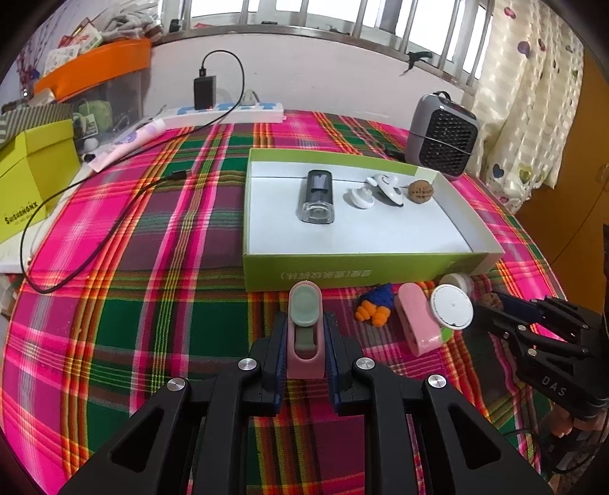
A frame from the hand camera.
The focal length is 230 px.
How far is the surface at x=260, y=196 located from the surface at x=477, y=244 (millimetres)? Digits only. 237
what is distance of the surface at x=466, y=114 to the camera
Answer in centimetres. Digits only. 23.7
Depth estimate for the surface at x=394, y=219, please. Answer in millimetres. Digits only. 224
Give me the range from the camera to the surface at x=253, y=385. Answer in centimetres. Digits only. 7.1
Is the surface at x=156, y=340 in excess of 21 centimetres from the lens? no
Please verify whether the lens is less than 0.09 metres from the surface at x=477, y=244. no
